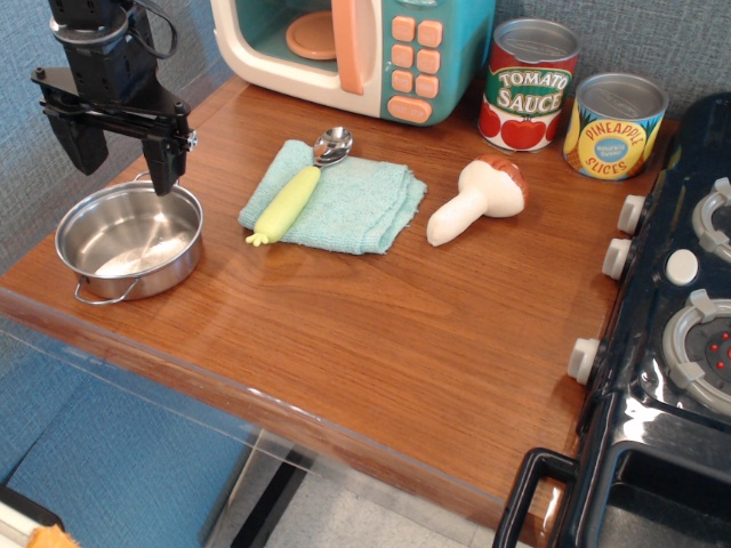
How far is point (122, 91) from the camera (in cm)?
40.0
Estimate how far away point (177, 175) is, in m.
0.46
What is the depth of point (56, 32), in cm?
36.8
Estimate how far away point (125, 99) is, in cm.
40.4
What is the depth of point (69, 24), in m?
0.37
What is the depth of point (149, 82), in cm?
41.8
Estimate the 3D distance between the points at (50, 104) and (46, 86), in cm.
1.3
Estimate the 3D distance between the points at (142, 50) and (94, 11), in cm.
4.9
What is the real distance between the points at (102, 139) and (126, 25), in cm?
10.7
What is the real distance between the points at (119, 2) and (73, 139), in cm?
10.2
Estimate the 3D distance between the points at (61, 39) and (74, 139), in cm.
8.2
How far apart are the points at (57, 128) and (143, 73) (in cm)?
6.6
